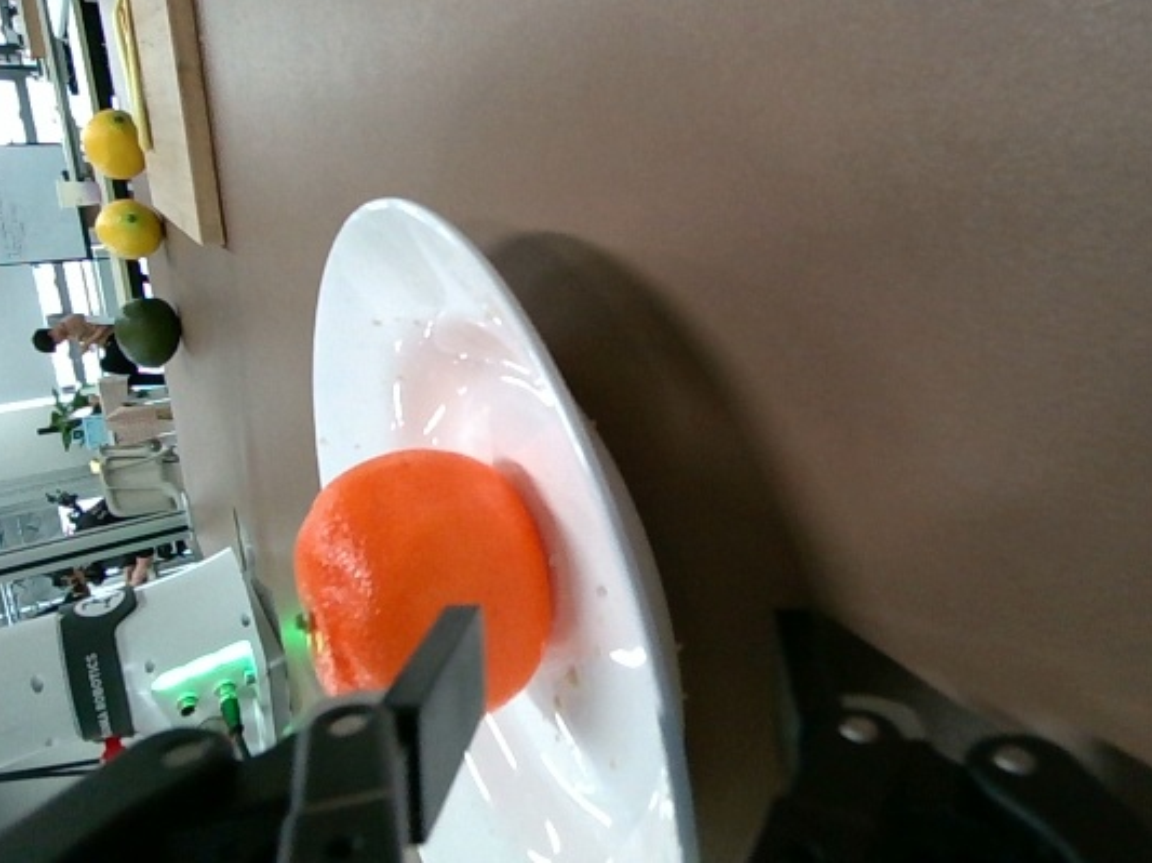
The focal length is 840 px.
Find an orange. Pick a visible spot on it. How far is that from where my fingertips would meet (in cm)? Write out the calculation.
Where the fingertips would meet: pixel (629, 652), depth ≈ 16.4 cm
Orange: pixel (416, 533), depth ≈ 20.2 cm
Ahead = object depth - fingertip depth = 20.2 - 16.4 = 3.8 cm
Right of the fingertips ≈ -5.4 cm
Down from the fingertips ≈ -1.5 cm
Total distance = √(ahead² + right² + down²) = √(3.8² + (-5.4)² + (-1.5)²) = 6.8 cm
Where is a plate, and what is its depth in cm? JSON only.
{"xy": [431, 360], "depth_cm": 24.9}
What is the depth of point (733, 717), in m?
0.176
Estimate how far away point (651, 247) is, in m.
0.176
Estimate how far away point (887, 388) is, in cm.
13.1
